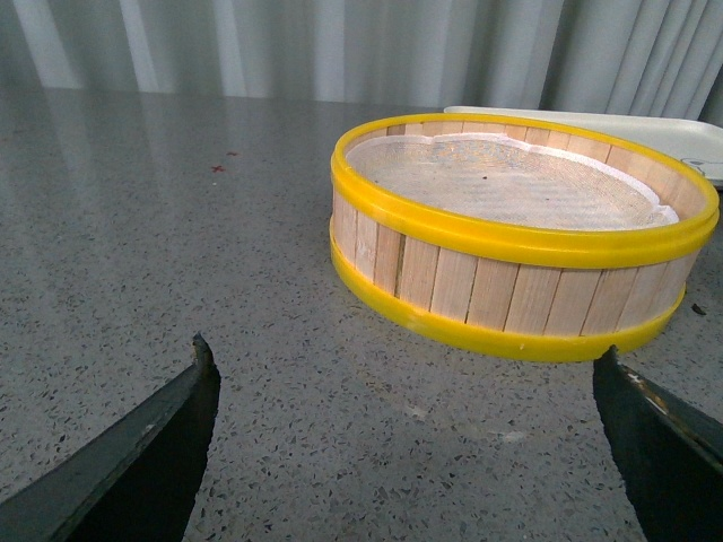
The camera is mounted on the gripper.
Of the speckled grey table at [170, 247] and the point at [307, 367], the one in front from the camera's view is the point at [307, 367].
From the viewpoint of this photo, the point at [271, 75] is 721 millimeters away.
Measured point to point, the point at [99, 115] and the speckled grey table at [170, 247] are 426 millimeters apart.
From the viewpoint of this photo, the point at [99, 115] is 600 millimeters away.
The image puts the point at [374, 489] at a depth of 155 millimeters.
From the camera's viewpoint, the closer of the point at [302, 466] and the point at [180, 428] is the point at [180, 428].
